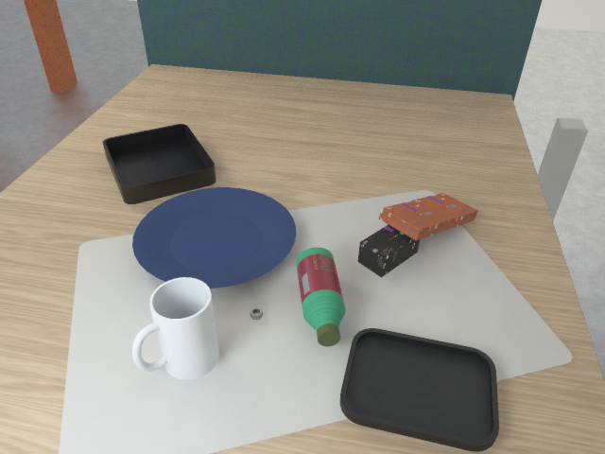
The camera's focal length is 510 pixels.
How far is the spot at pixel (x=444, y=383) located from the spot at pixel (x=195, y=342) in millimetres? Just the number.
313
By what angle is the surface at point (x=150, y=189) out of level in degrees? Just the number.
90
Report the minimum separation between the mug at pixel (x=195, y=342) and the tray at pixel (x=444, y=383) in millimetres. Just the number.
165
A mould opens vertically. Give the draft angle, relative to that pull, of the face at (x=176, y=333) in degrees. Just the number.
0
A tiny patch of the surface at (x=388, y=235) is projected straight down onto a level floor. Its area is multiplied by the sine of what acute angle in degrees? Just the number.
90
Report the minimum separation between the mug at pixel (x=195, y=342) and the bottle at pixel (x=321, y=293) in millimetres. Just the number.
119
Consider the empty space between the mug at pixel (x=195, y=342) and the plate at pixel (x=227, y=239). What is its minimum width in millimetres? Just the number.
68
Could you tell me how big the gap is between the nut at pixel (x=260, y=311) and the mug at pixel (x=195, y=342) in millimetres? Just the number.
64
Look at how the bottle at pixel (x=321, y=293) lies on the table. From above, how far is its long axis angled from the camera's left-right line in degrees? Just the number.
84
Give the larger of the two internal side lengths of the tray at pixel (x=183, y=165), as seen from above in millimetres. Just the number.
200
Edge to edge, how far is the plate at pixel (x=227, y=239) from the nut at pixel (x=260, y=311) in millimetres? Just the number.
42
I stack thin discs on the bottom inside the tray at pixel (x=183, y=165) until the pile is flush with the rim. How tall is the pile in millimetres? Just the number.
32
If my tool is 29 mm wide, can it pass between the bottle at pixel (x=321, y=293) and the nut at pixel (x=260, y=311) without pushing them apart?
Yep.
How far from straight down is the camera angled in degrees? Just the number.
52
